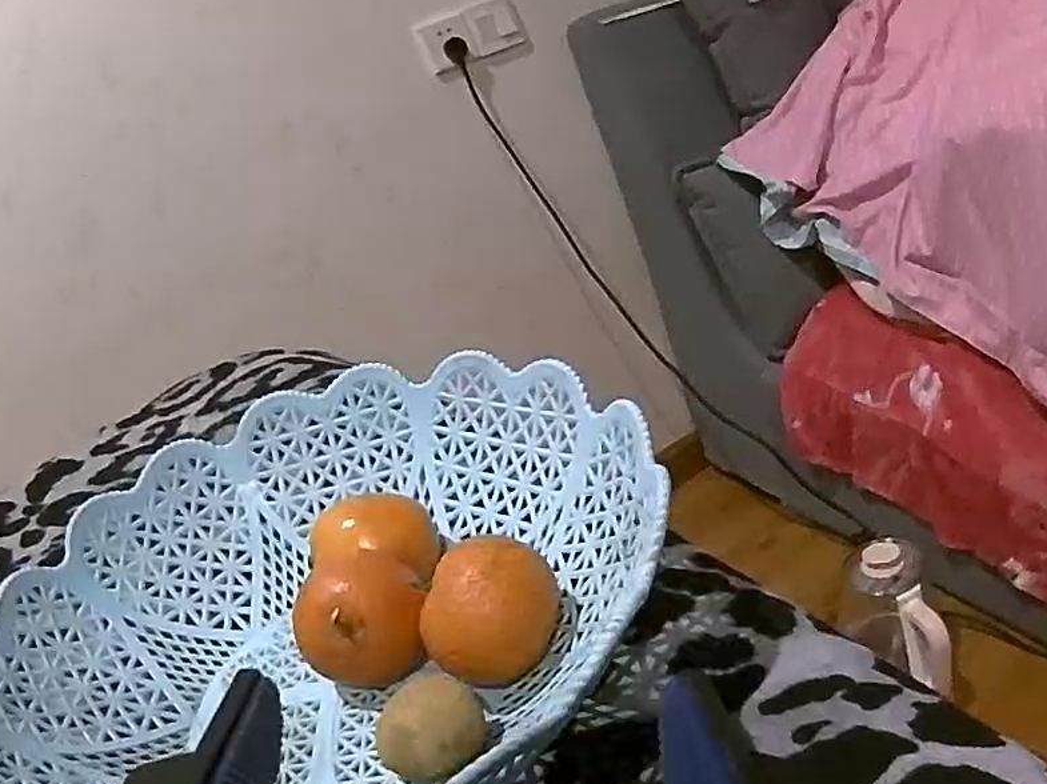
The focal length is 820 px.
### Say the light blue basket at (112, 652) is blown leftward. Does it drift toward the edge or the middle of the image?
The edge

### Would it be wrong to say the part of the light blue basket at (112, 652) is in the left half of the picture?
No

